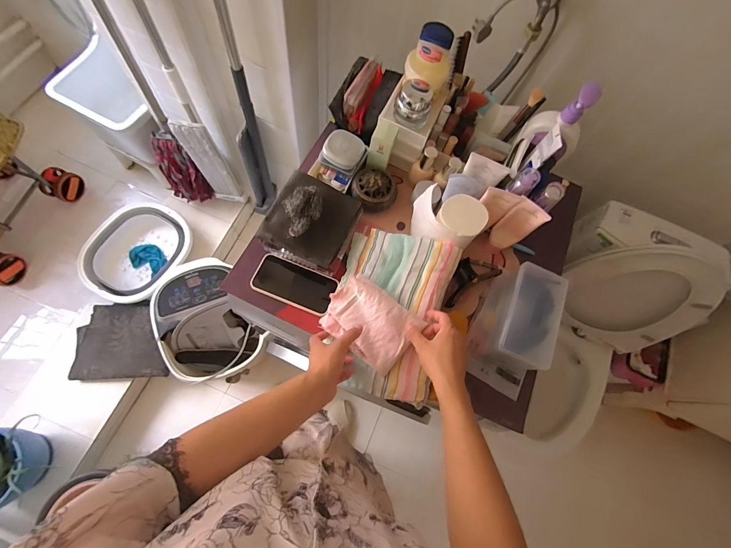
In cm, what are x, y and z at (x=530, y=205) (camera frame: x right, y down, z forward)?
(27.8, -11.5, 56.7)

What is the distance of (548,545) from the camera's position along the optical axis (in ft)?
5.658

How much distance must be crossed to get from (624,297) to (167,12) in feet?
4.227

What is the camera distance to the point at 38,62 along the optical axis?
53.21 inches

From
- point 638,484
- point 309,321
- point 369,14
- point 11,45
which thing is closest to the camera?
point 309,321

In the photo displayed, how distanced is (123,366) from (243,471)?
106.4cm

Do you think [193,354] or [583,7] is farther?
[193,354]

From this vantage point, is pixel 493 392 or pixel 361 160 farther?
pixel 361 160

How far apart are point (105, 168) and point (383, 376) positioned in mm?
1552

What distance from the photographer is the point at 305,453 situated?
1.408 feet

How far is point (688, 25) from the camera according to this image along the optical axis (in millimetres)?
682

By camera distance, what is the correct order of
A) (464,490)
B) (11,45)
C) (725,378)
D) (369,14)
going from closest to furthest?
(464,490)
(369,14)
(725,378)
(11,45)

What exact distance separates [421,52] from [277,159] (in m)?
0.641

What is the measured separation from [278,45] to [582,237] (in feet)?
2.893

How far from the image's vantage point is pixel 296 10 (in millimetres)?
723

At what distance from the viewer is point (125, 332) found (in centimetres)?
114.1

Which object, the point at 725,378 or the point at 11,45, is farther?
the point at 11,45

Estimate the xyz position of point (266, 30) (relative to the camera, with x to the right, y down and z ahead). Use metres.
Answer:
(-0.216, -0.533, 0.736)

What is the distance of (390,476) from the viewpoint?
121.6 cm

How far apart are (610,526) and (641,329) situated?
4.168ft

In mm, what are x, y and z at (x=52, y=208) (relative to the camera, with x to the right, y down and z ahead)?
(-1216, -254, 1307)

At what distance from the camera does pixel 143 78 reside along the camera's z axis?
3.007 feet

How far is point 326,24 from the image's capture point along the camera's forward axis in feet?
2.845
